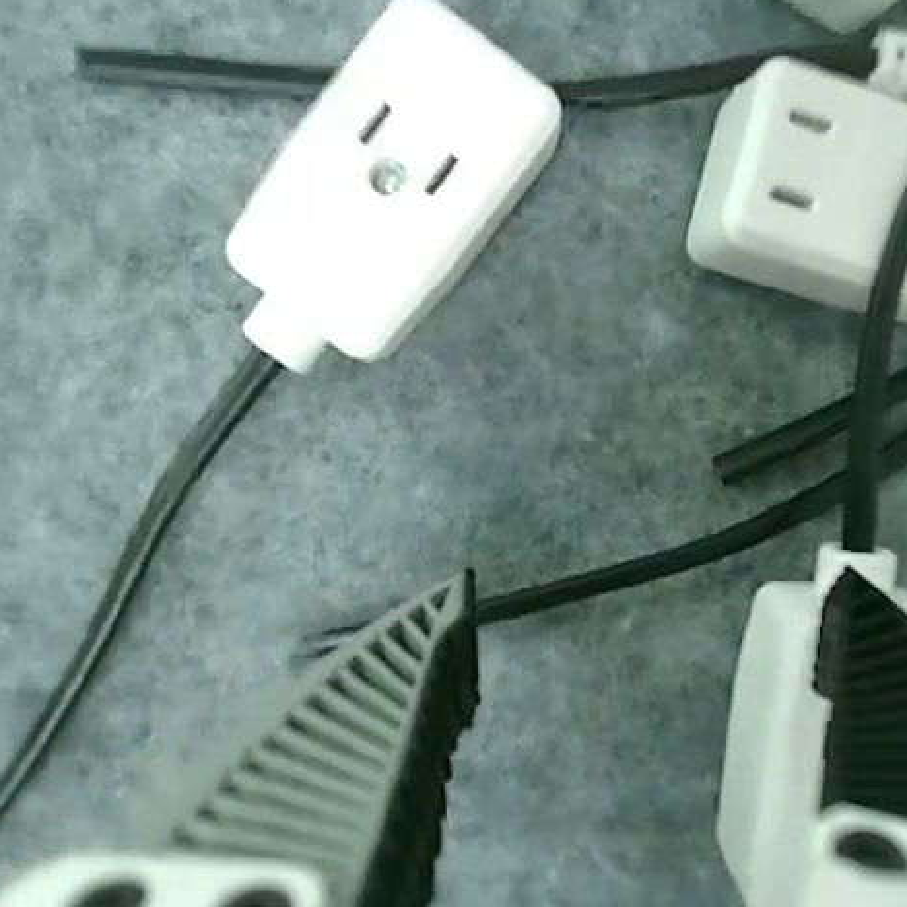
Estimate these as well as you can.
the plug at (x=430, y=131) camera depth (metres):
0.11
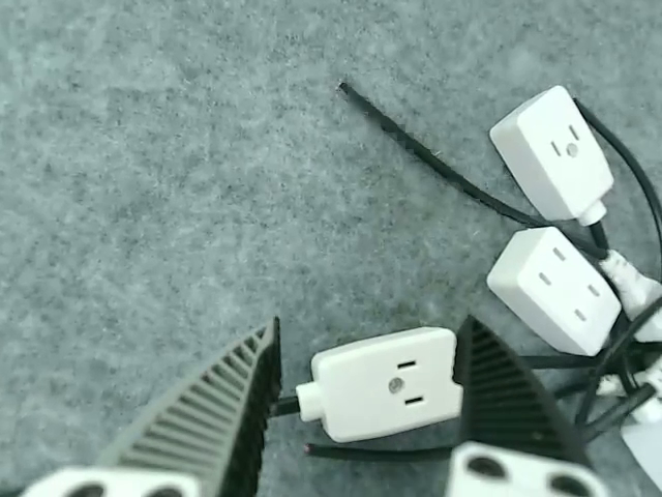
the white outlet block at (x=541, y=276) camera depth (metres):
0.15
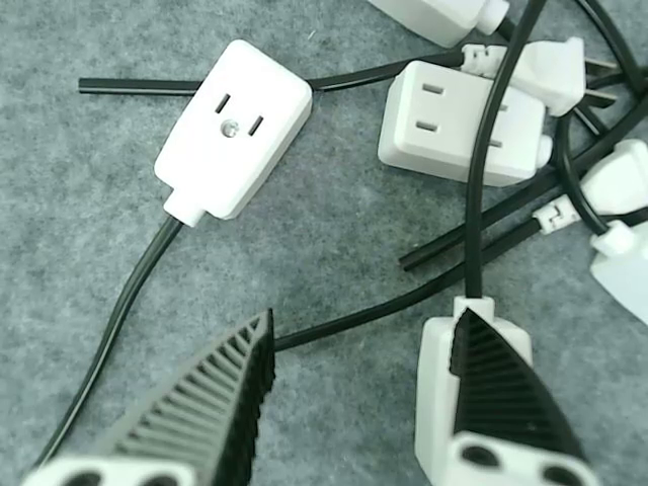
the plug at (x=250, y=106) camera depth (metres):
0.12
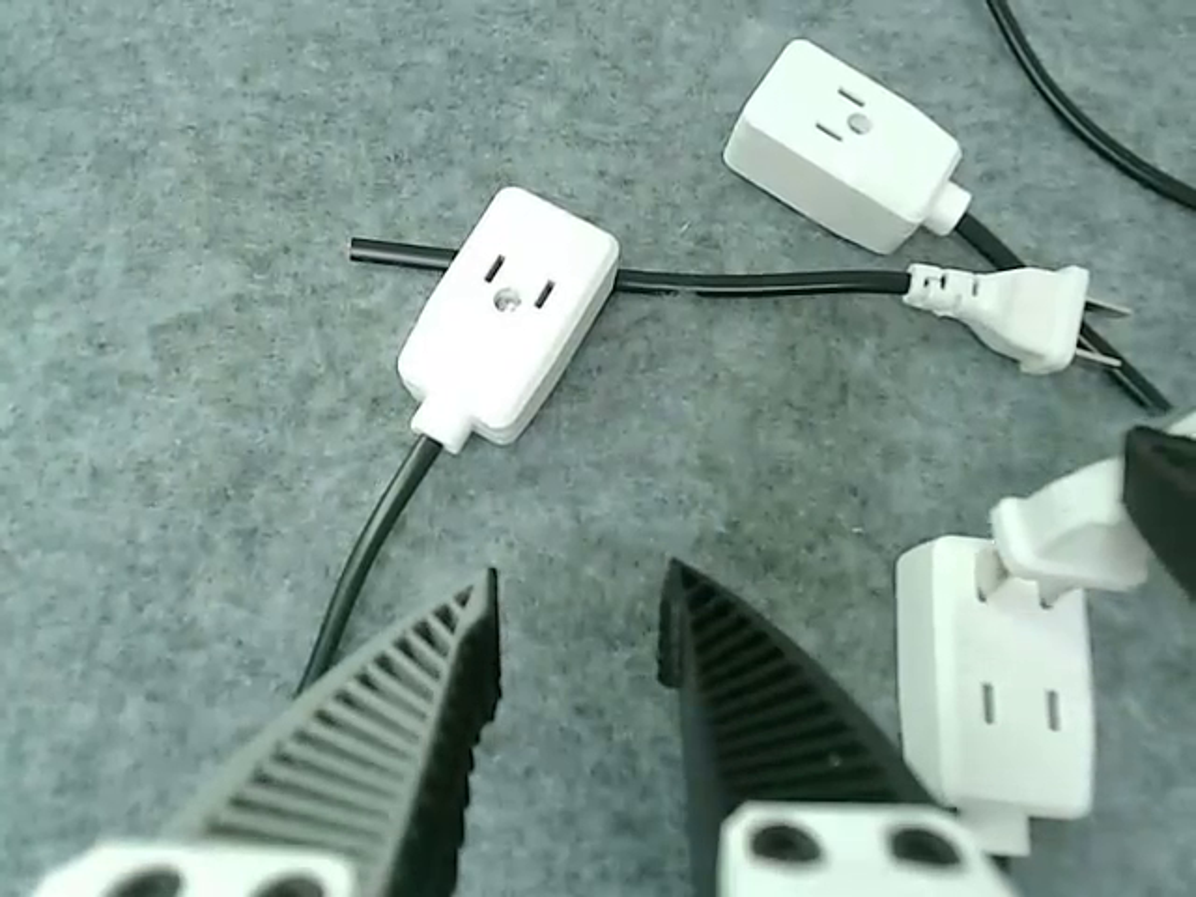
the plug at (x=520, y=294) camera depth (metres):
0.16
